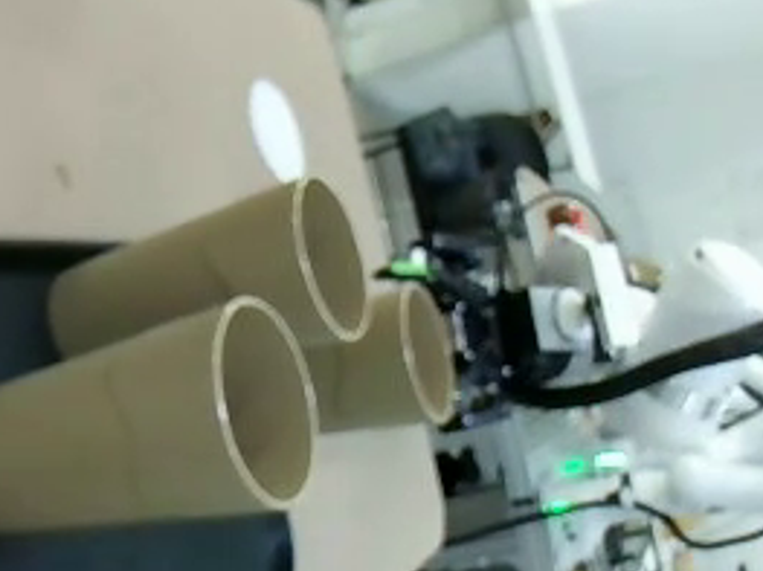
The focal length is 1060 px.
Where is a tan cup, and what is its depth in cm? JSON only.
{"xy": [181, 421], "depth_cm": 39.1}
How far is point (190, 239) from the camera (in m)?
0.53
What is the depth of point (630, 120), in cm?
468.2
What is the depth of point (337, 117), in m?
1.07
